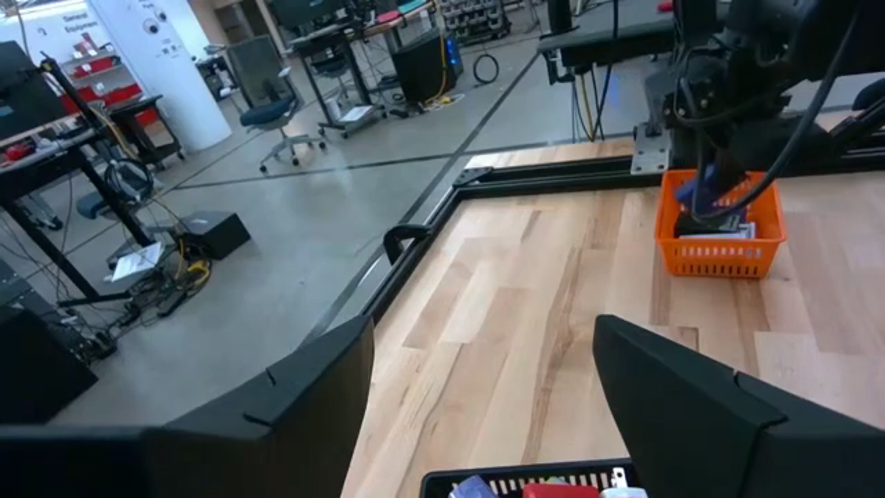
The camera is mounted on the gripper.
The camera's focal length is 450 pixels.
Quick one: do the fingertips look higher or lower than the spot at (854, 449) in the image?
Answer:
higher
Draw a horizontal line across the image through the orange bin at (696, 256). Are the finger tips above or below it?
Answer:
below
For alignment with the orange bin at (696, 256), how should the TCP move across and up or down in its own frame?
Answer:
right 24.5 centimeters; down 10.4 centimeters
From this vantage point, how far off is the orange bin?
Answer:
~45.8 centimeters
